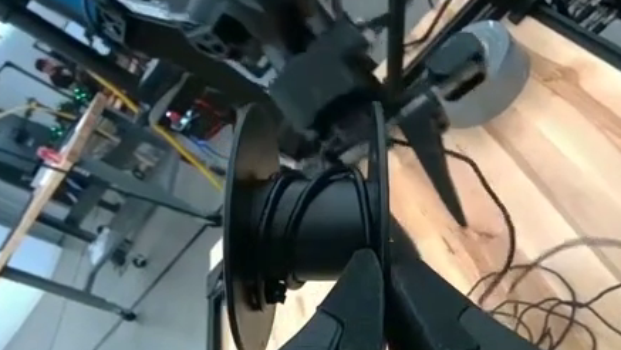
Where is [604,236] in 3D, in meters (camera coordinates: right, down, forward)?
(0.263, 0.055, 0.391)

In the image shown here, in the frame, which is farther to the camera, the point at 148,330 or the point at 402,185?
the point at 148,330

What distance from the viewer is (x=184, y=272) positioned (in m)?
3.136

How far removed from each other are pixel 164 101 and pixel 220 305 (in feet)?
1.582

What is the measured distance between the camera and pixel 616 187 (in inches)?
15.94

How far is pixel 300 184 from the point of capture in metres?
0.123

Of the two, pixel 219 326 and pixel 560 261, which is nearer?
pixel 560 261

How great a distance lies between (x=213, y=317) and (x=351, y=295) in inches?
33.35

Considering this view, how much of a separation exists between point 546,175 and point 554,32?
208 millimetres

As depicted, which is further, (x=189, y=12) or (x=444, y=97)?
(x=189, y=12)

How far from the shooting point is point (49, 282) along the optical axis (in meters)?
3.302

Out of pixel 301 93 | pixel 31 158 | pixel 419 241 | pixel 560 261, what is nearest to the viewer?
pixel 301 93

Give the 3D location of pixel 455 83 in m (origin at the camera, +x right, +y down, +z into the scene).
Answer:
(0.095, -0.059, 0.296)

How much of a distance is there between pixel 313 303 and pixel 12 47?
4.362 m

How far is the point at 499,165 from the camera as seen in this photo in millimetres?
526

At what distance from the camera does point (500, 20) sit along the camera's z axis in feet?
2.139

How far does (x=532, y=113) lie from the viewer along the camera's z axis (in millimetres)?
525

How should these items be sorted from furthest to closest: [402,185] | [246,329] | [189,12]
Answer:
[402,185] > [189,12] > [246,329]

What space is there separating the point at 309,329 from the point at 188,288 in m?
3.092

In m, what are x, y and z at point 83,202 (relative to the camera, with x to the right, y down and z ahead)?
(-1.715, 0.214, 3.590)

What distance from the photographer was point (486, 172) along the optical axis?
0.535 m

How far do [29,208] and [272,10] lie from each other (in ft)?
10.016

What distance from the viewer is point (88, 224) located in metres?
3.748
